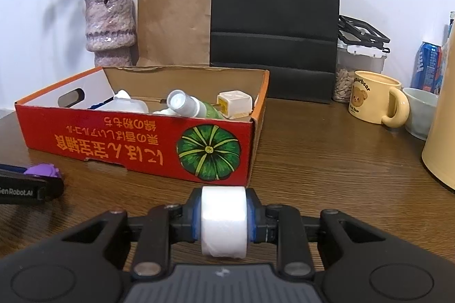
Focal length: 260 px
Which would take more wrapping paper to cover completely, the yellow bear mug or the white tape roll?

The yellow bear mug

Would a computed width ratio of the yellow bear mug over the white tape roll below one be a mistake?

Yes

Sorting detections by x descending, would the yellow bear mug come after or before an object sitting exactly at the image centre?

Before

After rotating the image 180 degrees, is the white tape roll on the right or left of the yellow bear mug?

Right

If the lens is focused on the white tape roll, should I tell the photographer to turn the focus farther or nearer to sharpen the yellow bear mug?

Farther

